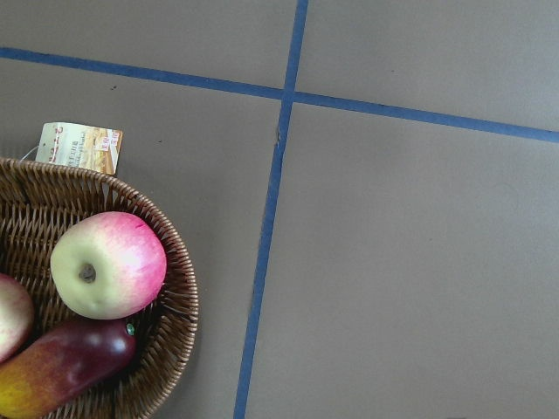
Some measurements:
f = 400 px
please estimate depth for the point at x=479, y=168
375 millimeters.
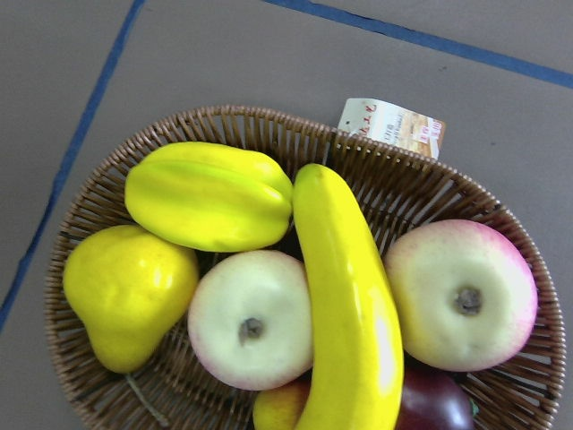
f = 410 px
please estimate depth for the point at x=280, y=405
221 millimeters.
